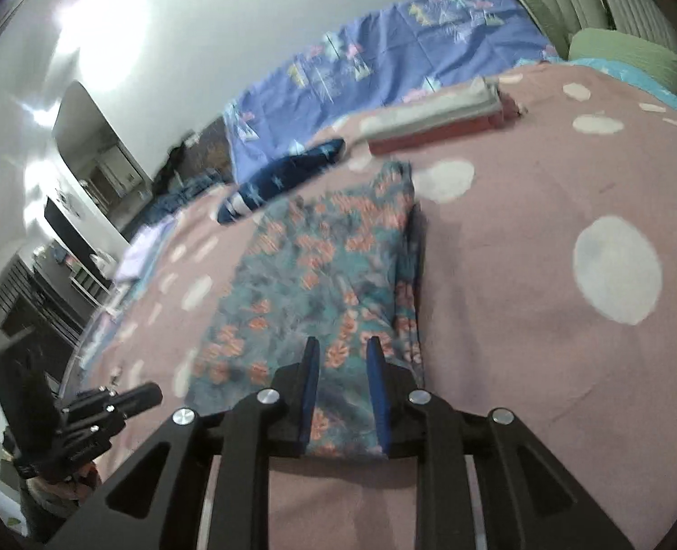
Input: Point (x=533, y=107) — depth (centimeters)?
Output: 31.7 centimeters
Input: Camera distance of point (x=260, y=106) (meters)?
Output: 1.094 meters
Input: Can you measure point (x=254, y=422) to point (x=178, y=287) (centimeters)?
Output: 51.1 centimeters
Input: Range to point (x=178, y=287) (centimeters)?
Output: 48.2 centimeters
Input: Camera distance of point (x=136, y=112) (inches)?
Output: 52.5 inches
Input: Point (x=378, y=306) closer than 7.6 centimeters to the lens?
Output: No
